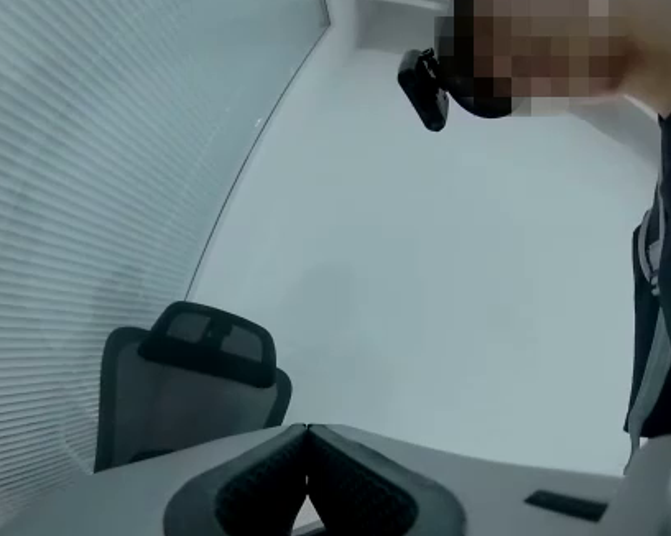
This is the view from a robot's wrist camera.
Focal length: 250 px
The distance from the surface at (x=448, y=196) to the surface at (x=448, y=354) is 0.577 m.
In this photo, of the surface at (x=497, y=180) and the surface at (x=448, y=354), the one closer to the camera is the surface at (x=448, y=354).
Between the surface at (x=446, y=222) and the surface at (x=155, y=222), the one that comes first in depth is the surface at (x=155, y=222).
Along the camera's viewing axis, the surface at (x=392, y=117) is 1.012 m out.
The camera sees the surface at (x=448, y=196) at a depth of 0.918 m.
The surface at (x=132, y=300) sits 0.529 m from the camera.
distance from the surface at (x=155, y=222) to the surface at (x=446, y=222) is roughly 0.935 m
